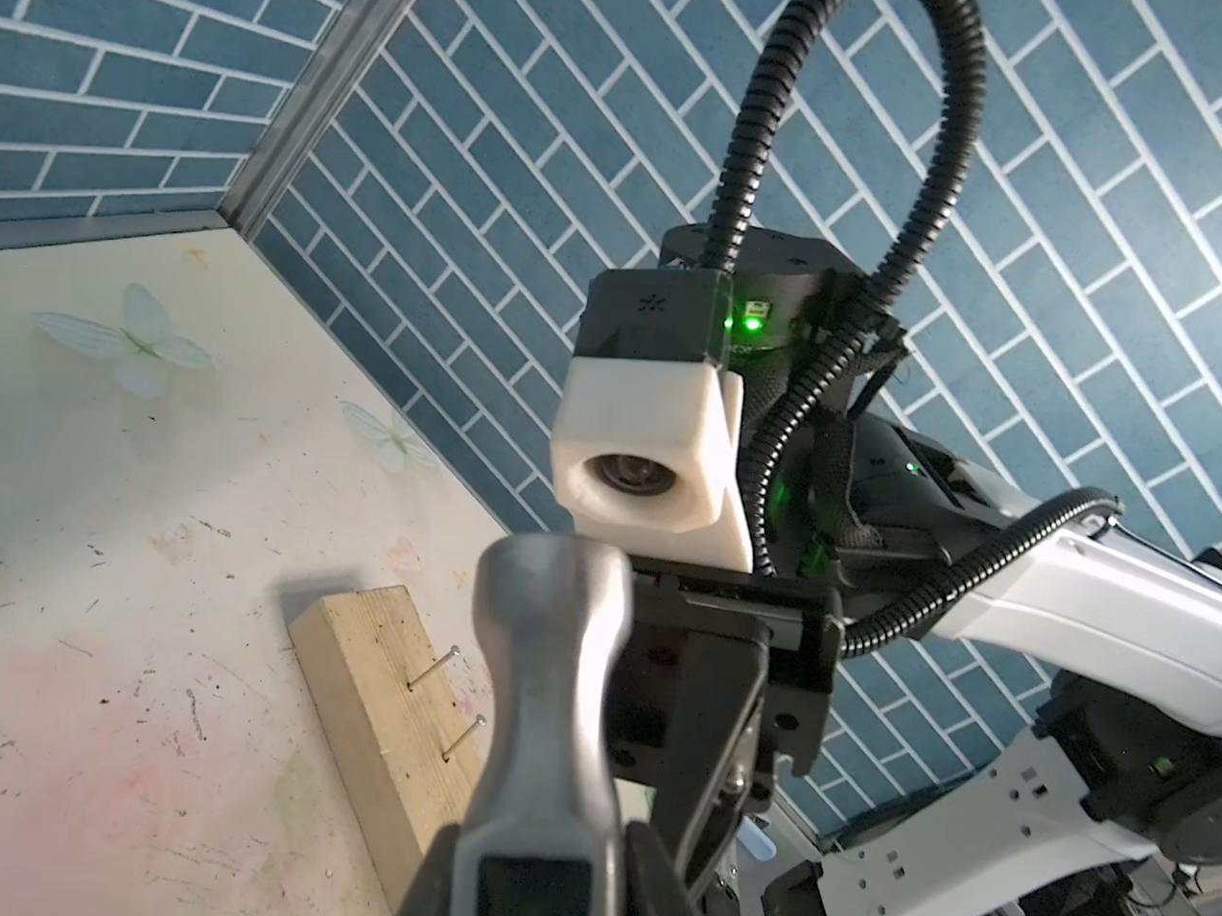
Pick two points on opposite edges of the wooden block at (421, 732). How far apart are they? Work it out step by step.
True size: about 9.8 cm
Edges: (337, 763), (474, 713)
Apparent size = sqrt((474 - 337)^2 + (763 - 713)^2) = 146 px
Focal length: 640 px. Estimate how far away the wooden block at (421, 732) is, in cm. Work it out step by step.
Distance from the camera = focal length * true size / apparent size = 640 * 9.8 / 146 = 43.0 cm
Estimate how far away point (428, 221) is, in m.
0.663
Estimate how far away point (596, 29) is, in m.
0.567
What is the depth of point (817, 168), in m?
0.568
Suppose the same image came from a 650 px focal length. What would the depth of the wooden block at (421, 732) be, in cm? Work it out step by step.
Distance from the camera = focal length * true size / apparent size = 650 * 9.8 / 146 = 43.6 cm
